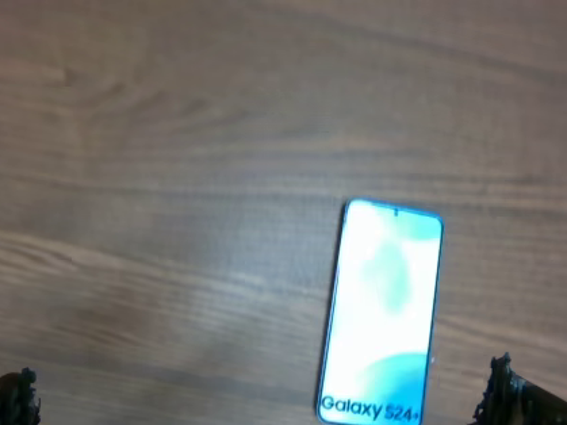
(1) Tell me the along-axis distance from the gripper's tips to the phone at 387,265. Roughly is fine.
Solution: Roughly 8 in
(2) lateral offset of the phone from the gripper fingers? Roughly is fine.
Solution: Right: 4 in
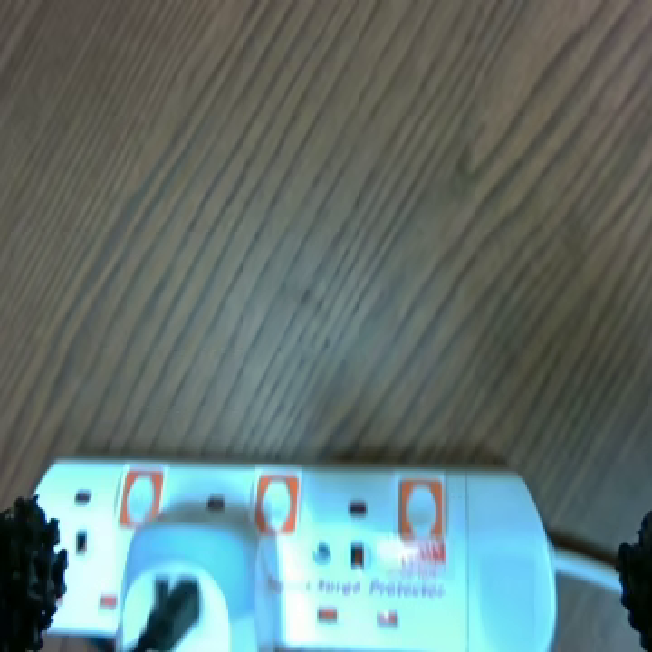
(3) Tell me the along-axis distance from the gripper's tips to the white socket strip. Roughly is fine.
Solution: Roughly 3 in
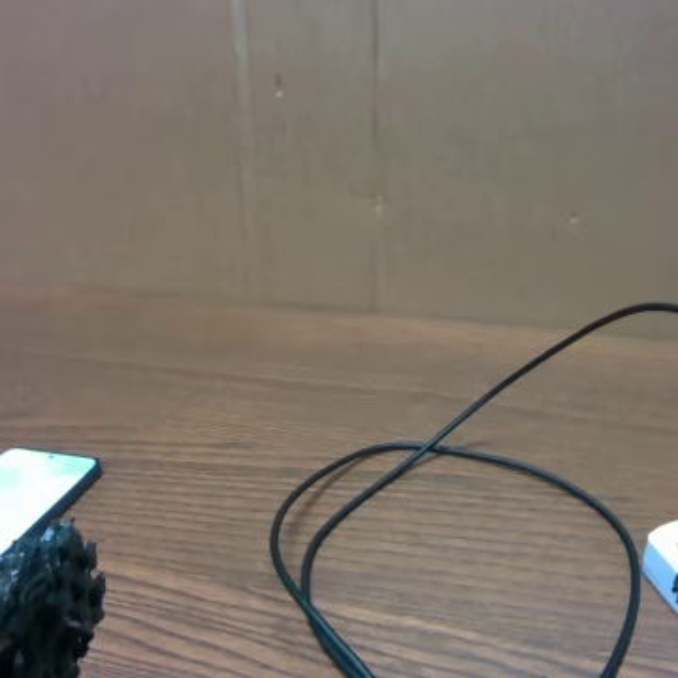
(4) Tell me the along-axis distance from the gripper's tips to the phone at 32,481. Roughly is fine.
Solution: Roughly 10 in
